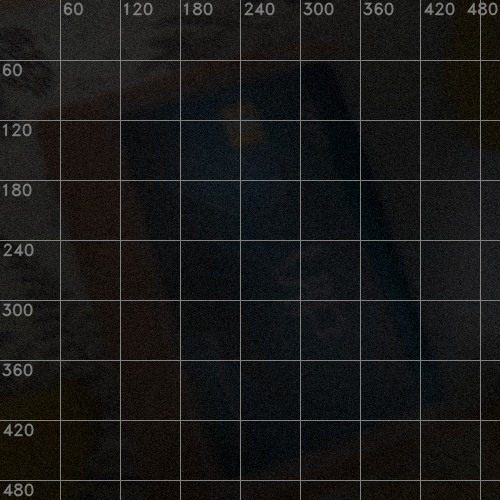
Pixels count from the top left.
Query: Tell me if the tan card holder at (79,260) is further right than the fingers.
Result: no
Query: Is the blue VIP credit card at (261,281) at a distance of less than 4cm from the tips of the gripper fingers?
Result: yes
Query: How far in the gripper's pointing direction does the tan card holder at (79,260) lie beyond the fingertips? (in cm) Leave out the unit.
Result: 1.6
